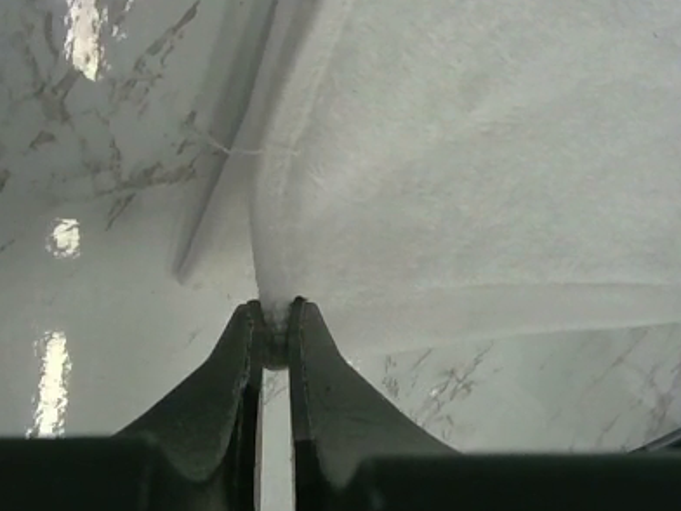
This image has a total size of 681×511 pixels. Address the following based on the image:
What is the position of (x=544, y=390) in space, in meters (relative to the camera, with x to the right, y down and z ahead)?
(0.103, 0.068, 0.357)

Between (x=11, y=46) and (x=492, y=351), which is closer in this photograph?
(x=11, y=46)

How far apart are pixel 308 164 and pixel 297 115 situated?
1.4cm

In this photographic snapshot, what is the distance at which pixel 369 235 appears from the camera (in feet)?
0.631

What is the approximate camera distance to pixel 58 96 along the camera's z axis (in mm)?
130

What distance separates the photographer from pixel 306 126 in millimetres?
166

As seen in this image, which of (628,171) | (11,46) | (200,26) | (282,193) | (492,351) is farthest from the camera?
(492,351)

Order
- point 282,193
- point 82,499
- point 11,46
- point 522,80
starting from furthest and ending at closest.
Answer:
point 522,80, point 282,193, point 11,46, point 82,499

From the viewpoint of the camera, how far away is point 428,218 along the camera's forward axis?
0.203 m

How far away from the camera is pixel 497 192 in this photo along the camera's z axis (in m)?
0.216

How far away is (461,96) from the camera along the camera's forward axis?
18.6 centimetres

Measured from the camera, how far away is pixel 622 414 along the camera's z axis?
0.458 m

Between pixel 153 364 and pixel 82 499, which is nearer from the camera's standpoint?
pixel 82 499

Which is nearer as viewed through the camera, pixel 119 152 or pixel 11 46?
pixel 11 46

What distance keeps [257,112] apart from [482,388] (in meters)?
0.198

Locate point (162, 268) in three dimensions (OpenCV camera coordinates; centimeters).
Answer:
(-4.5, 0.3, 16.9)

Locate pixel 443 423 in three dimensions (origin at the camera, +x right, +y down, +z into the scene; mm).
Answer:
(45, 74, 310)

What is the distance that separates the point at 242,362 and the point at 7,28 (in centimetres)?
7.5

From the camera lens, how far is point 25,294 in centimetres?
14.9

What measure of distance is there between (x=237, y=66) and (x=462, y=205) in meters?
0.088

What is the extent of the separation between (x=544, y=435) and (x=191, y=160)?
1.001 feet

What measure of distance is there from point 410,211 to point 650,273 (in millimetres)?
180

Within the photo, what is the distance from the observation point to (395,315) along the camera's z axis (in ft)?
0.713
